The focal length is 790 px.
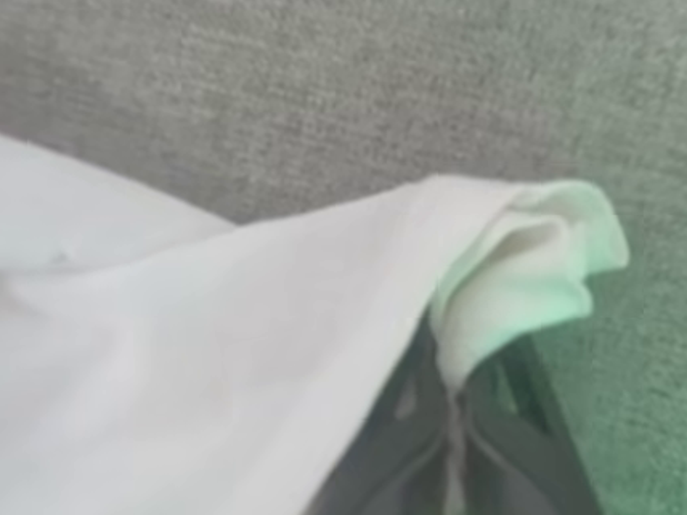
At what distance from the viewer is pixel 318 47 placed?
0.107 meters

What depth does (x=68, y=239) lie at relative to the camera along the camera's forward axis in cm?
9.3

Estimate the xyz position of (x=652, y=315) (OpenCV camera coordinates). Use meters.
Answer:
(0.040, 0.008, 0.099)

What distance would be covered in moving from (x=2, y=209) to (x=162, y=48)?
0.105ft

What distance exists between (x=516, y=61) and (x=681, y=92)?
2.2cm

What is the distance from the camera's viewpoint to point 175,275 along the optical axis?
91mm

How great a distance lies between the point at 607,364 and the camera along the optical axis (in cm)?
10.1

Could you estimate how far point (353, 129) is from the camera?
4.18 inches

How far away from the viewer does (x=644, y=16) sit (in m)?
0.098

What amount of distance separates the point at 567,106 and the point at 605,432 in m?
0.042

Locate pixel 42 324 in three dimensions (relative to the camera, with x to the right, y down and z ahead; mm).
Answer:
(-34, 7, 95)

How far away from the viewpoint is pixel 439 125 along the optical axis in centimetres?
10.4

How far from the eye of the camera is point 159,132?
11.2cm

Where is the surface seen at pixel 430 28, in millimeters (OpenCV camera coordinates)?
(12, -31, 104)

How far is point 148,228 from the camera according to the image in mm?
92

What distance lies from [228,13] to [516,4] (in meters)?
0.040
